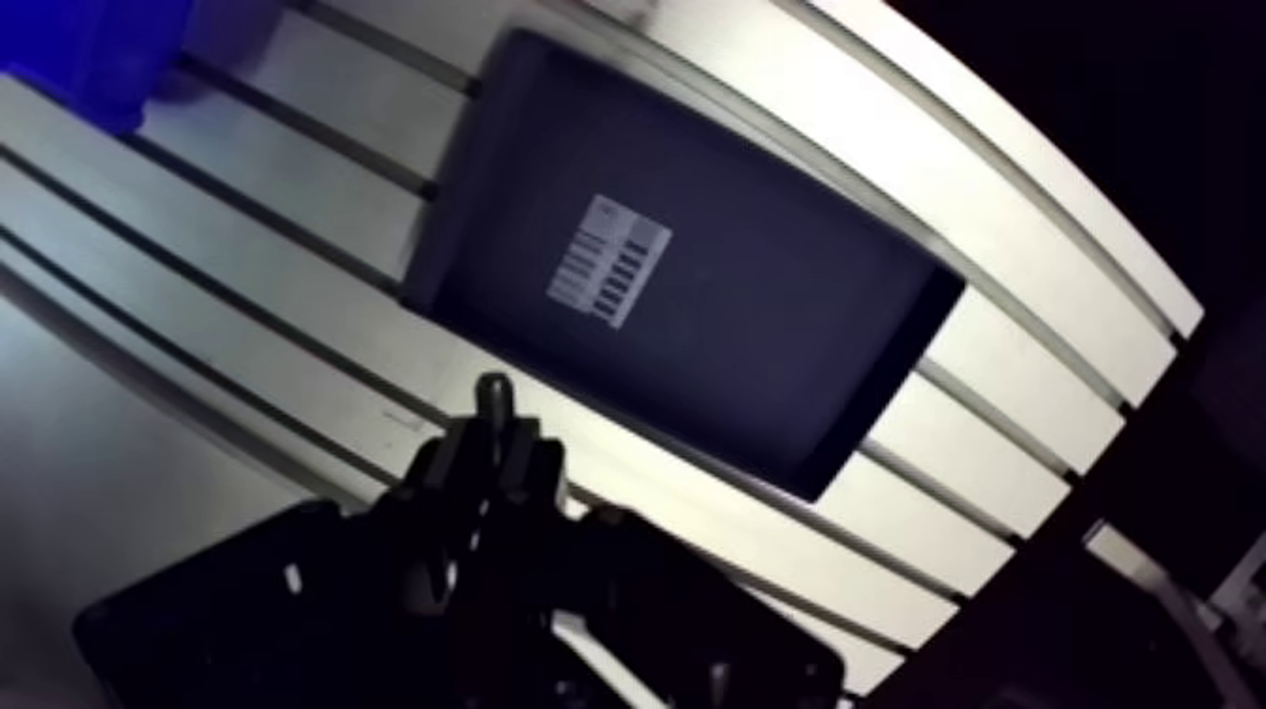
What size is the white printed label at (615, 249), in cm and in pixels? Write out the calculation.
Real size ≈ 4.9 cm
Endpoints: (582, 312), (635, 212)
Apparent size = √((635 - 582)² + (312 - 212)²) = 113 px
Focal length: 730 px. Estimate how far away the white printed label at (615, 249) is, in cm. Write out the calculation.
Distance = focal length × real size / apparent size = 730 × 4.9 / 113 = 31.7 cm
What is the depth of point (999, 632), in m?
1.668
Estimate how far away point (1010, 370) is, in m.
0.327
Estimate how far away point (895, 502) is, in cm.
36.1
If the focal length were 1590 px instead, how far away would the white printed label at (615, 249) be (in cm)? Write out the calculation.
Distance = focal length × real size / apparent size = 1590 × 4.9 / 113 = 68.9 cm
